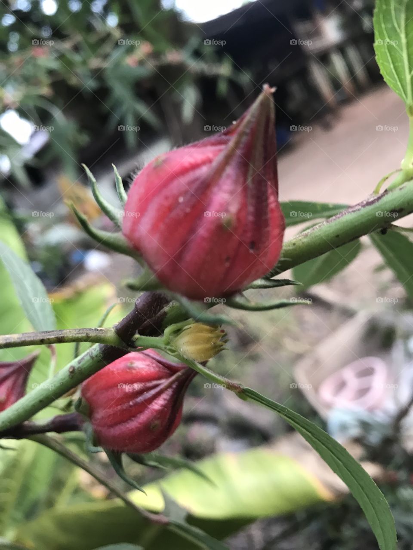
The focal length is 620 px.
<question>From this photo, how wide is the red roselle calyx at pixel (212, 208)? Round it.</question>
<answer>about 0.03 m</answer>
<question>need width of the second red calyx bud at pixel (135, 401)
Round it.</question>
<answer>about 0.03 m</answer>
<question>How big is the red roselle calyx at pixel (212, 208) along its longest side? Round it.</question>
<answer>about 0.05 m</answer>
